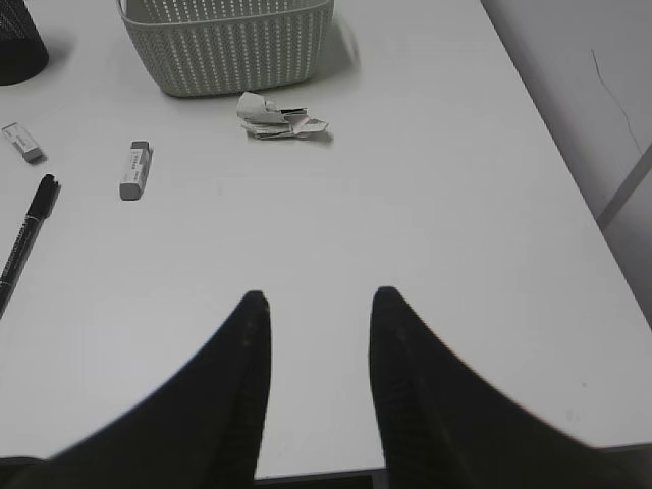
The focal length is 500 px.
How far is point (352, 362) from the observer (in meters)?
0.357

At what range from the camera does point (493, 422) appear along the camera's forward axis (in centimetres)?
6.9

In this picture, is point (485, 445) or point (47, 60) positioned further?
point (47, 60)

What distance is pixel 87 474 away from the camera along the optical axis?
0.183 ft

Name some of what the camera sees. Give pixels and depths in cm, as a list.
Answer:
- waste paper (277, 116): 48.0 cm
- basket (225, 46): 47.8 cm

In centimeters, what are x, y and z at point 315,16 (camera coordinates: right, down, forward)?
(-1.2, -19.9, 47.8)

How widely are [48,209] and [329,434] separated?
30.2 cm

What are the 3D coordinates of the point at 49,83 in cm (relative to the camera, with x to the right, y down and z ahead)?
(-29.8, -15.3, 53.9)

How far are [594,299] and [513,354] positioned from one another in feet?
0.280

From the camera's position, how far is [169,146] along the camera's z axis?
0.485 meters

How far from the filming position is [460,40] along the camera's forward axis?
23.45 inches

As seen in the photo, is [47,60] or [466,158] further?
[47,60]

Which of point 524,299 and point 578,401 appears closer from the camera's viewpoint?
point 578,401

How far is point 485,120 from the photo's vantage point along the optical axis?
51.2 centimetres

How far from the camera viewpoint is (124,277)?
395mm

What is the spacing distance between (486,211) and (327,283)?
0.158 metres

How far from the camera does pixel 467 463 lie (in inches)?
2.29

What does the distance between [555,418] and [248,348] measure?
0.316 meters
